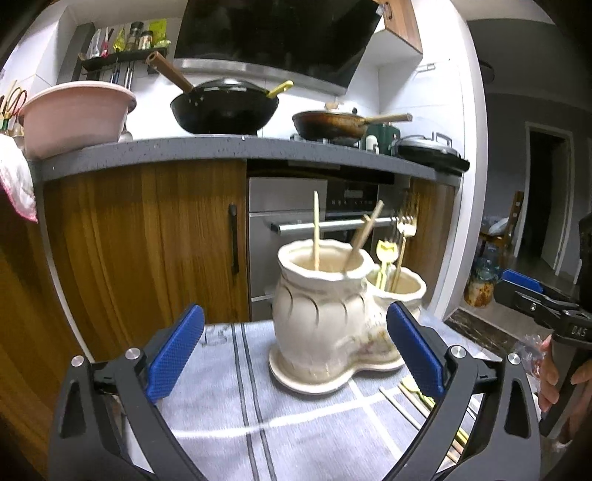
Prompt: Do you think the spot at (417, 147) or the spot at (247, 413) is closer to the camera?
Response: the spot at (247, 413)

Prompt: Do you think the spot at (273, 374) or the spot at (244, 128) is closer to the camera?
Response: the spot at (273, 374)

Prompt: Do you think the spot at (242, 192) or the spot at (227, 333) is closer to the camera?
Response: the spot at (227, 333)

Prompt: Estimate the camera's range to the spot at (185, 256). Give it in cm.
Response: roughly 43.2 cm

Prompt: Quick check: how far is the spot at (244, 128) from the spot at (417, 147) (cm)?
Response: roughly 66.4 cm

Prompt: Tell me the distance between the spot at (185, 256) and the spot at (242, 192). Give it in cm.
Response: roughly 17.9 cm

